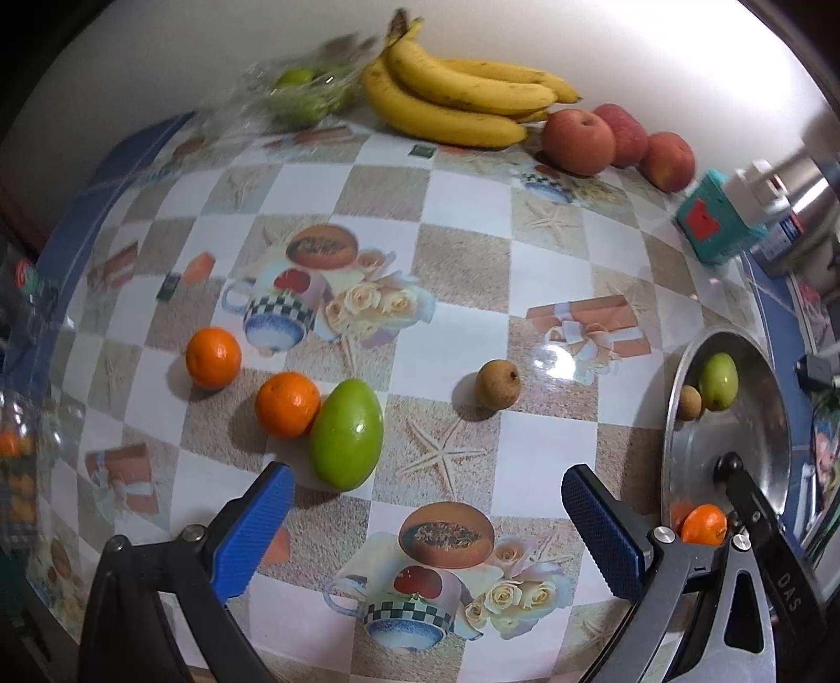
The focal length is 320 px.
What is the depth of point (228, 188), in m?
0.216
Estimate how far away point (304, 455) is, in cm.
16.7
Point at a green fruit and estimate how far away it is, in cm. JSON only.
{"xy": [345, 437], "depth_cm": 14.0}
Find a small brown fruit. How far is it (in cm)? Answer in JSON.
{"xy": [497, 380], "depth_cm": 16.3}
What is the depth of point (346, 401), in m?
0.148
